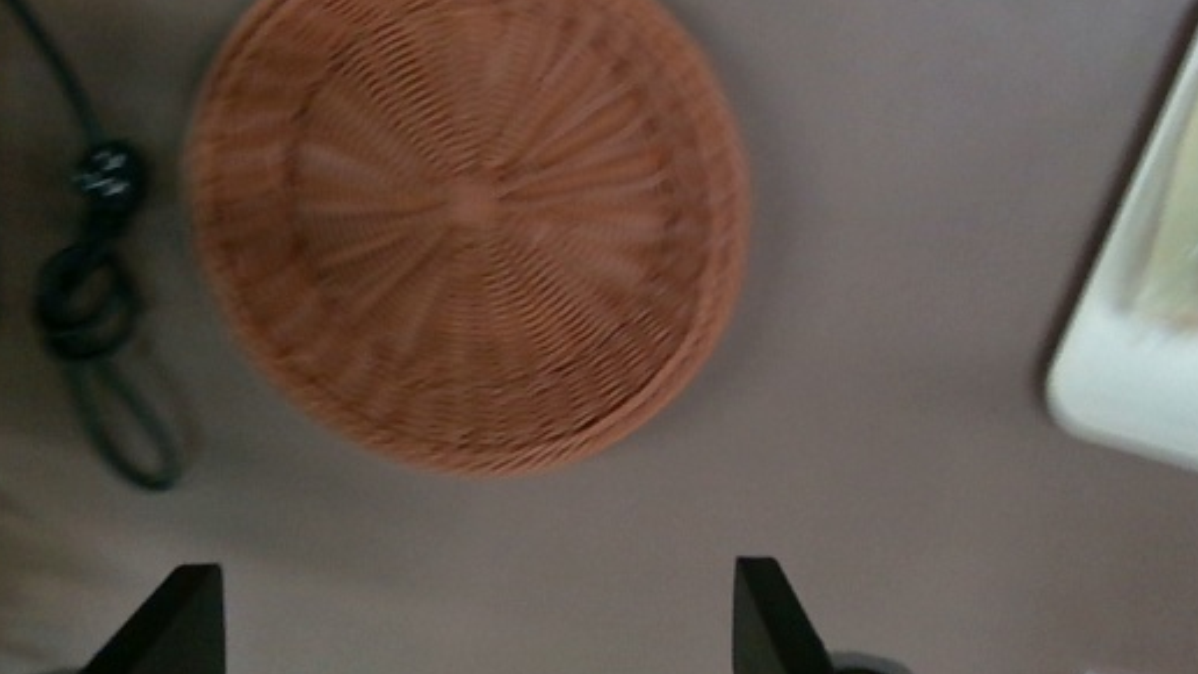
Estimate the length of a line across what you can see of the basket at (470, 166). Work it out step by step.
Physical size ≈ 28.7 cm
Opposite edges: (193, 198), (746, 198)
Size in the image = 746 - 193 = 553 px
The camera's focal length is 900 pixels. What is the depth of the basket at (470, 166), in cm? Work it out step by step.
Depth = focal length * physical size / size in the image = 900 * 28.7 / 553 = 46.7 cm
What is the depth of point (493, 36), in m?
0.480
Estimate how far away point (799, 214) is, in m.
0.505
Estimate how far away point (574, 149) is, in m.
0.490
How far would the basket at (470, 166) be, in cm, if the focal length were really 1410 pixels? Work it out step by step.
Depth = focal length * physical size / size in the image = 1410 * 28.7 / 553 = 73.2 cm
